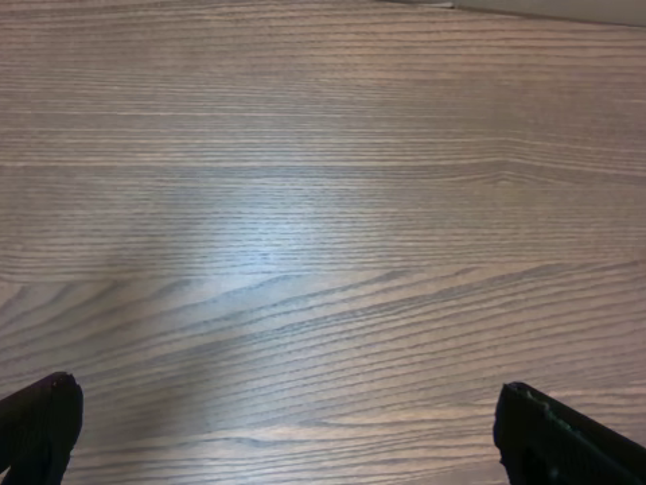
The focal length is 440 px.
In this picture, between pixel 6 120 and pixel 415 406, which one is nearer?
pixel 6 120

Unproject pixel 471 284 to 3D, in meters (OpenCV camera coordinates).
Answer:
(0.135, 0.039, 0.411)

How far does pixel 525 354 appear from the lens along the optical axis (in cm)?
41.9

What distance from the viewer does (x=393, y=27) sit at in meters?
0.42

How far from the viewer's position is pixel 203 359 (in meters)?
0.34

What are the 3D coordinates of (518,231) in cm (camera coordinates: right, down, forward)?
(18.6, -1.1, 43.2)

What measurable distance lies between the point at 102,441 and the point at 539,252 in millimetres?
414

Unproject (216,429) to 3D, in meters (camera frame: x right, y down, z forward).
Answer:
(-0.083, 0.144, 0.332)

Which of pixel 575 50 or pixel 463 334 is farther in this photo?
pixel 575 50

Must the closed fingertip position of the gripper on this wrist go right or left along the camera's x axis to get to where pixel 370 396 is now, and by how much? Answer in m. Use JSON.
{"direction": "right", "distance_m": 0.048}

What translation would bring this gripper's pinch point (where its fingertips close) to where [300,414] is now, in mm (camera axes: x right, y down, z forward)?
(-10, 105, 257)

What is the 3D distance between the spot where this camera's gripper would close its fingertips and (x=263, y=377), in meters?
0.27

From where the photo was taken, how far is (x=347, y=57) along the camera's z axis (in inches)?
15.77

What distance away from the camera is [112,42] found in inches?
13.44

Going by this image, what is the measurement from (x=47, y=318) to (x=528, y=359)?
16.24 inches

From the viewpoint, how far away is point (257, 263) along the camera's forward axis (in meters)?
0.36

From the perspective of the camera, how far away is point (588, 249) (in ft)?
1.49

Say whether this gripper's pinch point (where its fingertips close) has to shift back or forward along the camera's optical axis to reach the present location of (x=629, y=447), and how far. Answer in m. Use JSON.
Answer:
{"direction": "back", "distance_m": 0.027}

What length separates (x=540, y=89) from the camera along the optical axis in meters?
0.46

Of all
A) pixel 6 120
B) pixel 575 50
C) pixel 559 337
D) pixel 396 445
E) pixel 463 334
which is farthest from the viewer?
pixel 575 50

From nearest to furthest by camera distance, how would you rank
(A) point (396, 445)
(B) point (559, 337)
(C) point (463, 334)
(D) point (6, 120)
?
(D) point (6, 120)
(A) point (396, 445)
(C) point (463, 334)
(B) point (559, 337)

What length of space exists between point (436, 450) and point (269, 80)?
1.153 feet

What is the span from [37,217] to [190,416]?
19.0cm

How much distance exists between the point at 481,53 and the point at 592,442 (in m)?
0.45

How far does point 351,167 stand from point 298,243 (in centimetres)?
8.4

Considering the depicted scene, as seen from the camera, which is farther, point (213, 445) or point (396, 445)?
point (396, 445)

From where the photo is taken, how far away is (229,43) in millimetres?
370
